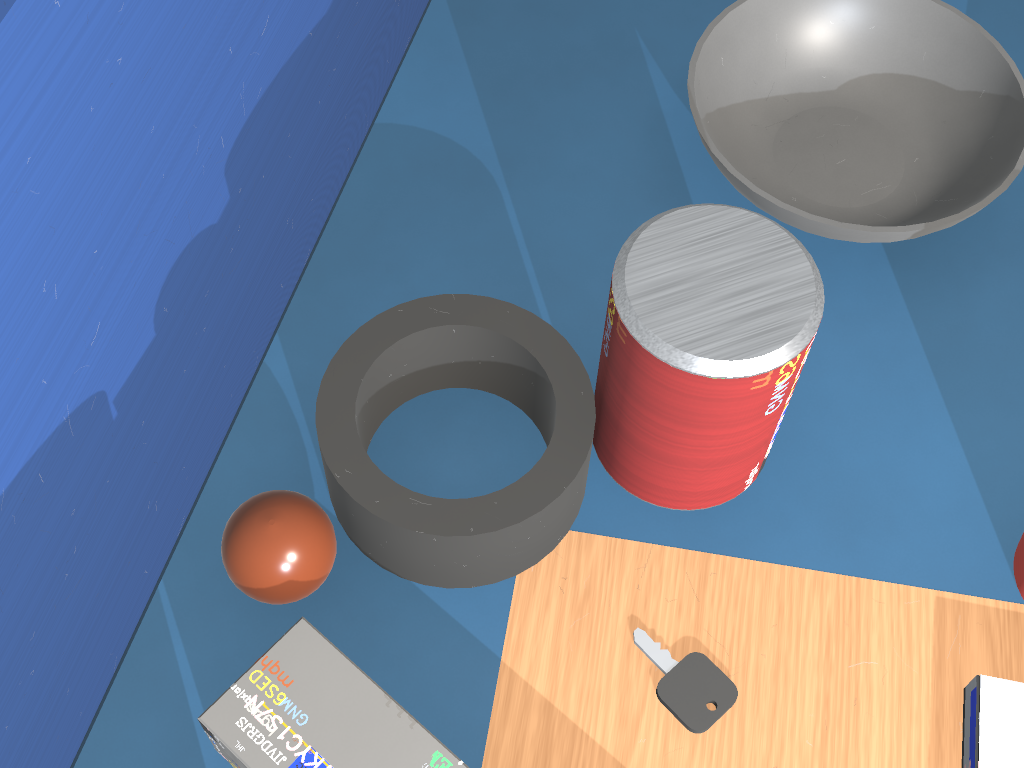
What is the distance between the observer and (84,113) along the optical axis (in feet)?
1.65

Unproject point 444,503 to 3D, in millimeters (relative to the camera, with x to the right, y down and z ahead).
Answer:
(-24, 43, 483)

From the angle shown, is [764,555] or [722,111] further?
[722,111]

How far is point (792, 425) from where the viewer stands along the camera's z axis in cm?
55.9

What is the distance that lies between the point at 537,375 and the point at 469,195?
130 mm

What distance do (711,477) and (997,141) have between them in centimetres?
22.7

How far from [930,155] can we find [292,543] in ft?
1.16

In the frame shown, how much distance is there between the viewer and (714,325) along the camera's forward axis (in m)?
0.45

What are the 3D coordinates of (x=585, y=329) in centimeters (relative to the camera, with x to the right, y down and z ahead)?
(3.2, -2.4, 58.2)

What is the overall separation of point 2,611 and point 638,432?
0.27m

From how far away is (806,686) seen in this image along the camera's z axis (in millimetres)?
501

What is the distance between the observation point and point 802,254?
46.8 cm

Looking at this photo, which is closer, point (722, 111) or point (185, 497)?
point (722, 111)

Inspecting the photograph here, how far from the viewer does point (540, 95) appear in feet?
2.14

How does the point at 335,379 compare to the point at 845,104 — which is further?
the point at 845,104

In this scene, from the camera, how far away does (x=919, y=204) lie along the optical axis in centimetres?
61.3

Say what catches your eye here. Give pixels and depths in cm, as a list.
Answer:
- bowl (858,113): 64.5 cm
- key (689,685): 49.6 cm

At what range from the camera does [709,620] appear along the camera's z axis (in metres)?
0.51
